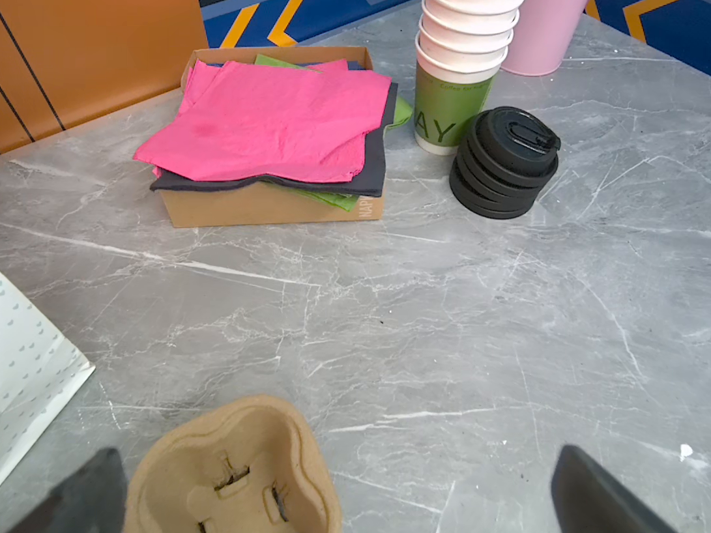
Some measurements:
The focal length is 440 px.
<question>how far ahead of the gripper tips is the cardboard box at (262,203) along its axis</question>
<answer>30.9 cm</answer>
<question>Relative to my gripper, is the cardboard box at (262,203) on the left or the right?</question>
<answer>left</answer>
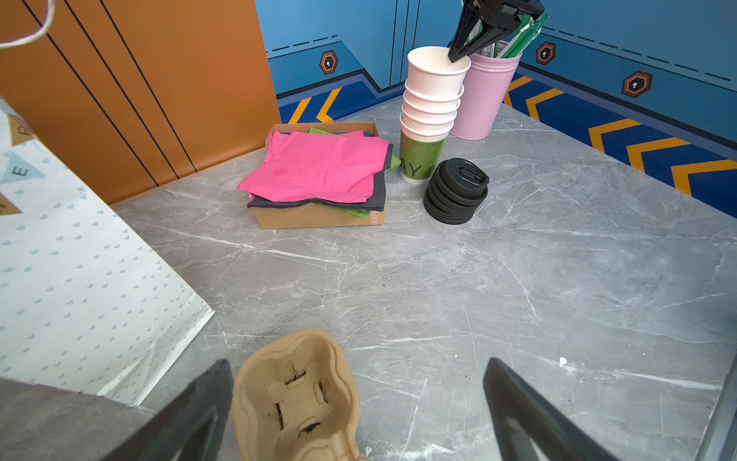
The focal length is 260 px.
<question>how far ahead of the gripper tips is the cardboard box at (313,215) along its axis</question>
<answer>30.9 cm</answer>
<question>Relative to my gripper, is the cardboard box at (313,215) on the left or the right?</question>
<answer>left</answer>
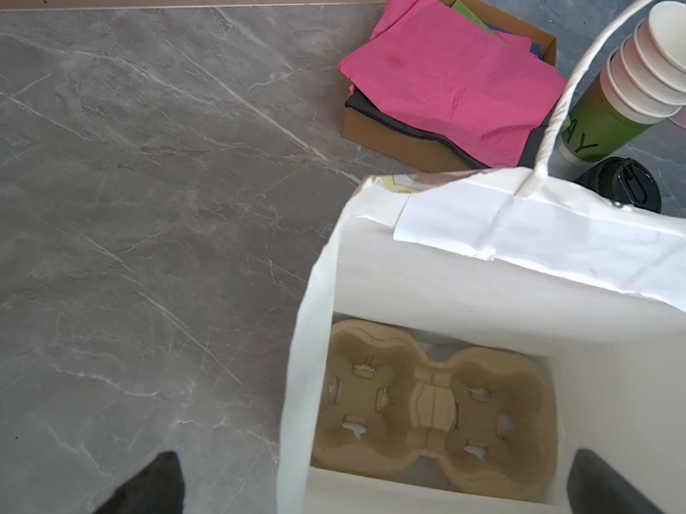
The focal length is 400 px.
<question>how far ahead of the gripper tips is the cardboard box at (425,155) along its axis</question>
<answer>36.2 cm</answer>
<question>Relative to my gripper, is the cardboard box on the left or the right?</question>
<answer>right</answer>
